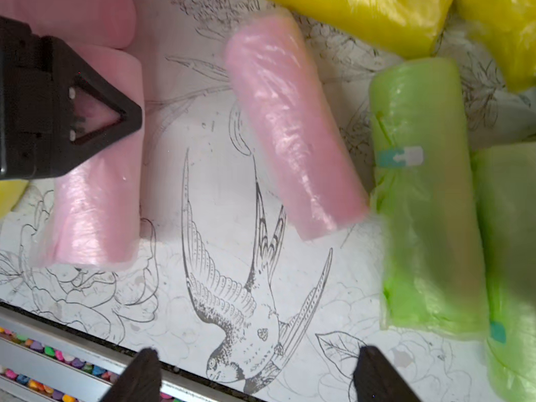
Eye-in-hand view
Q: I'm trying to figure out the layout here. Is the green roll seen at (424, 177) on the left or the right of the pale pink roll seen at (271, 67) in the photo?
A: right
Q: Looking at the frame, which way is the green roll seen at (424, 177) from the pale pink roll seen at (271, 67), up or down?
A: down
Q: Does pushing the gripper 13 in ahead make its fingertips undershoot the pale pink roll seen at (271, 67)? Reply YES or NO.
A: NO
